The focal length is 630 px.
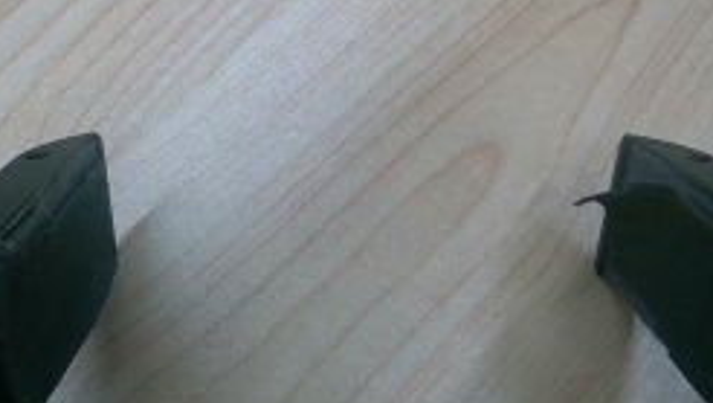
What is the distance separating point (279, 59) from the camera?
11.6 cm

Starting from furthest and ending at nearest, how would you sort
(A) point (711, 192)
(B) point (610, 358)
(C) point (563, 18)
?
(C) point (563, 18) > (B) point (610, 358) > (A) point (711, 192)

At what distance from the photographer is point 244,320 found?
97 millimetres

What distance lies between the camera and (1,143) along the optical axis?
0.106 meters

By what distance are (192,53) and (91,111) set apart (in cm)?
2.1

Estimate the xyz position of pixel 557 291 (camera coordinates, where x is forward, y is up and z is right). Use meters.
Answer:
(0.103, -0.014, 0.032)

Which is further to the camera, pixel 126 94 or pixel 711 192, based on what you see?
pixel 126 94

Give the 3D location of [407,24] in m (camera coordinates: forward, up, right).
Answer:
(0.121, 0.034, 0.010)

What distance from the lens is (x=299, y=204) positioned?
0.346ft

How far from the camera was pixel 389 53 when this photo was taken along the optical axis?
118mm

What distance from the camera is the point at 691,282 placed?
3.10 inches

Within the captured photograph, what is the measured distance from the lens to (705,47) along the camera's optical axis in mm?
124

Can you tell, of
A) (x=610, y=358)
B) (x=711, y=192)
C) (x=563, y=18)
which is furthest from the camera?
(x=563, y=18)

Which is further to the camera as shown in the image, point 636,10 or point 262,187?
point 636,10

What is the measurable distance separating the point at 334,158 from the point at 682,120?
0.063 metres

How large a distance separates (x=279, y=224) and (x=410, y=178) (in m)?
0.024

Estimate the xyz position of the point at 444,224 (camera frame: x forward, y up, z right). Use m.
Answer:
(0.106, -0.004, 0.014)

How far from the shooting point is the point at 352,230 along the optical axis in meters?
0.104

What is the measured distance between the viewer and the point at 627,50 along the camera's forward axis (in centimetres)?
12.2

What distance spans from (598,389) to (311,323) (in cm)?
4.4

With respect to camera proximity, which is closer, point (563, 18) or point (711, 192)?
point (711, 192)

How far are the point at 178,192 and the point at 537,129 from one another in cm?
6.4
